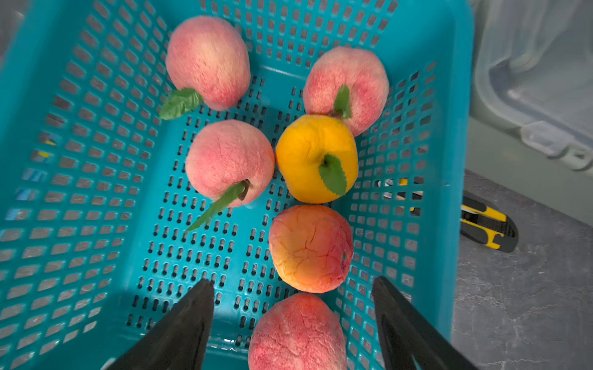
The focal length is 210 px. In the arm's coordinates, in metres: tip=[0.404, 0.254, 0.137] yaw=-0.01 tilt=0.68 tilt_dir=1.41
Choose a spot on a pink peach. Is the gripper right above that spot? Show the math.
Pink peach: pixel (296, 333)
Spot straight below the gripper: (283, 268)
Gap right in the picture ≈ 0.010 m
Gap up in the picture ≈ -0.041 m
Picture right, in the arm's axes = (cos(yaw), sin(yaw)) = (cos(-0.01), sin(-0.01)) = (1.000, -0.010)
Picture up, in the arm's axes = (-sin(yaw), cos(yaw)) = (0.010, 1.000)
Move = gap right × picture right + gap up × picture up = 0.010 × (1.000, -0.010) + (-0.041) × (0.010, 1.000) = (0.010, -0.041) m
Goal = tip + move = (0.404, 0.254) + (0.010, -0.041) = (0.414, 0.213) m
Distance to move = √(0.010² + (-0.041)²) = 0.042 m
Lined up (within 0.02 m)? 0.042 ≥ 0.02, so no
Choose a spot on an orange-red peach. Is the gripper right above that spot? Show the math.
Orange-red peach: pixel (310, 248)
Spot straight below the gripper: (283, 268)
Gap right in the picture ≈ 0.019 m
Gap up in the picture ≈ 0.015 m
Picture right, in the arm's axes = (cos(yaw), sin(yaw)) = (cos(-0.01), sin(-0.01)) = (1.000, -0.010)
Picture up, in the arm's axes = (-sin(yaw), cos(yaw)) = (0.010, 1.000)
Move = gap right × picture right + gap up × picture up = 0.019 × (1.000, -0.010) + 0.015 × (0.010, 1.000) = (0.019, 0.015) m
Goal = tip + move = (0.404, 0.254) + (0.019, 0.015) = (0.423, 0.269) m
Distance to move = √(0.019² + 0.015²) = 0.024 m
Lined up (within 0.02 m)? 0.024 ≥ 0.02, so no
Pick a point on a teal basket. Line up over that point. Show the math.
Teal basket: pixel (79, 160)
Spot straight below the gripper: (283, 268)
Gap right in the picture ≈ -0.141 m
Gap up in the picture ≈ 0.070 m
Picture right, in the arm's axes = (cos(yaw), sin(yaw)) = (cos(-0.01), sin(-0.01)) = (1.000, -0.010)
Picture up, in the arm's axes = (-sin(yaw), cos(yaw)) = (0.010, 1.000)
Move = gap right × picture right + gap up × picture up = -0.141 × (1.000, -0.010) + 0.070 × (0.010, 1.000) = (-0.140, 0.071) m
Goal = tip + move = (0.404, 0.254) + (-0.140, 0.071) = (0.264, 0.325) m
Distance to move = √((-0.140)² + 0.071²) = 0.157 m
Lined up already (within 0.02 m)? 0.157 ≥ 0.02, so no
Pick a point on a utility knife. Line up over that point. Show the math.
Utility knife: pixel (488, 224)
Spot straight below the gripper: (283, 268)
Gap right in the picture ≈ 0.228 m
Gap up in the picture ≈ 0.032 m
Picture right, in the arm's axes = (cos(yaw), sin(yaw)) = (cos(-0.01), sin(-0.01)) = (1.000, -0.010)
Picture up, in the arm's axes = (-sin(yaw), cos(yaw)) = (0.010, 1.000)
Move = gap right × picture right + gap up × picture up = 0.228 × (1.000, -0.010) + 0.032 × (0.010, 1.000) = (0.228, 0.030) m
Goal = tip + move = (0.404, 0.254) + (0.228, 0.030) = (0.632, 0.284) m
Distance to move = √(0.228² + 0.030²) = 0.230 m
Lined up already (within 0.02 m)? 0.230 ≥ 0.02, so no
